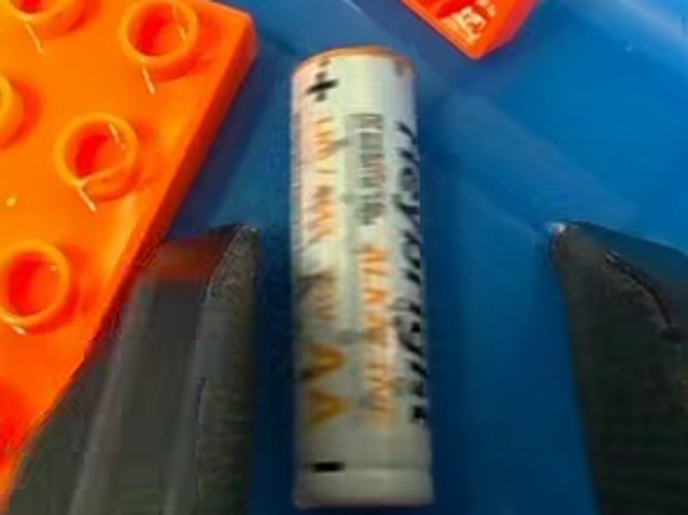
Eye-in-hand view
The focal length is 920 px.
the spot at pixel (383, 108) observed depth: 10.3 cm.
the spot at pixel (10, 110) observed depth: 9.7 cm.
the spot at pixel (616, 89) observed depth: 11.6 cm.
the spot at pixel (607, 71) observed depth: 11.7 cm.
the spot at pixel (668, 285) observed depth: 8.3 cm.
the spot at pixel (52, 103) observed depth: 10.1 cm.
